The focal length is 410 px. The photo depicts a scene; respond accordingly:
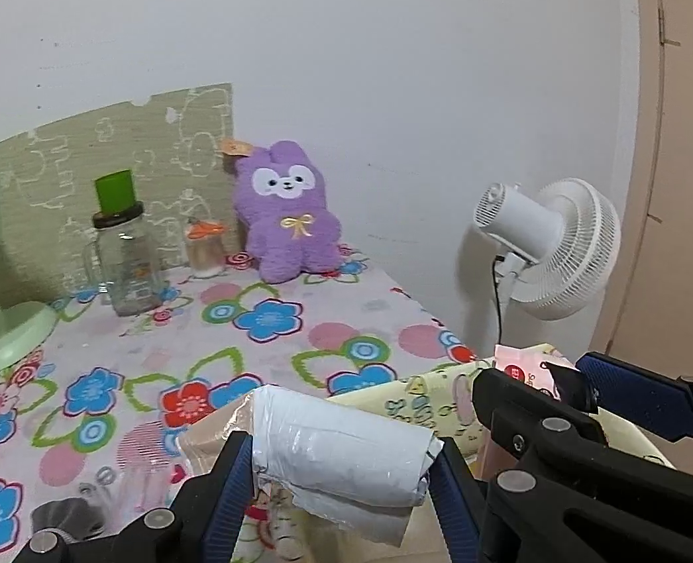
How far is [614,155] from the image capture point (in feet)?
3.090

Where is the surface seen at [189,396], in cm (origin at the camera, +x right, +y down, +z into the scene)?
(-14.7, 10.5, 35.2)

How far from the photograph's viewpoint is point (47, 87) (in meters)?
0.436

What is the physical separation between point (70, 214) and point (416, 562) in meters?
0.644

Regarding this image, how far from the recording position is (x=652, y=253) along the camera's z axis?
2.996ft

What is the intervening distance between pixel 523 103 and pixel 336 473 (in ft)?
2.924

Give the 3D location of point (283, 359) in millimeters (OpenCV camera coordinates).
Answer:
(-63, 77, 400)

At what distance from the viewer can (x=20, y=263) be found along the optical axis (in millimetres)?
511

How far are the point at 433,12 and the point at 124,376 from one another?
2.476ft

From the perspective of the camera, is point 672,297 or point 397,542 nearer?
point 397,542

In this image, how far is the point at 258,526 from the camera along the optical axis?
23.3 cm

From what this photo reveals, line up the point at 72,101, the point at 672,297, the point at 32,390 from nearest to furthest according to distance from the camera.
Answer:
the point at 32,390 < the point at 72,101 < the point at 672,297

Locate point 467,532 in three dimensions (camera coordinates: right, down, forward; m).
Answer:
(0.024, 0.047, 0.065)

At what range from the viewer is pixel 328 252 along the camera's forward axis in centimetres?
57.1

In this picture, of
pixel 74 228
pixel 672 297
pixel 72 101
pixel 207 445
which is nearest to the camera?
pixel 207 445

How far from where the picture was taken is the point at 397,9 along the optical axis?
0.598m

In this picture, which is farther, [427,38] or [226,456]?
[427,38]

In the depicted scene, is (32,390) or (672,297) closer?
(32,390)

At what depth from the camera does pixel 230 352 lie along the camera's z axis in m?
0.414

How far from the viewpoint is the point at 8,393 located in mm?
347

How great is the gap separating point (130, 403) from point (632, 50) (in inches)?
51.57

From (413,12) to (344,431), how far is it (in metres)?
0.739

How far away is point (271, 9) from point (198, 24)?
0.114 metres
